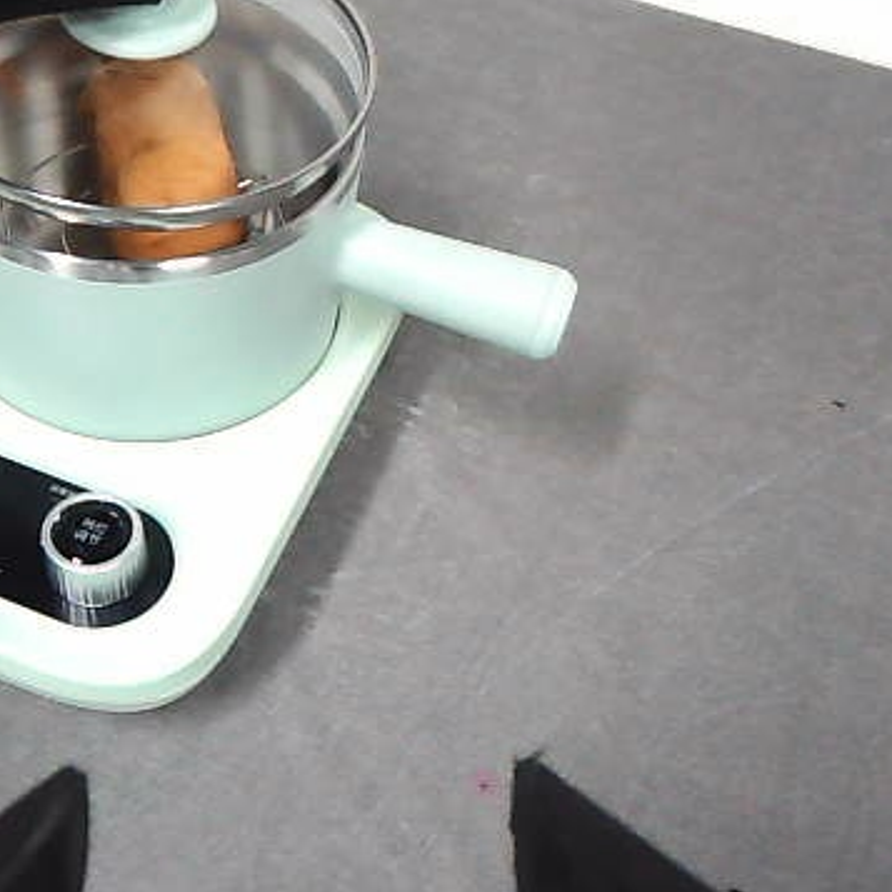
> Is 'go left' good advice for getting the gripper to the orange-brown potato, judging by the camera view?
Yes.
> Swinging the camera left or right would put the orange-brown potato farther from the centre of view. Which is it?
Right.
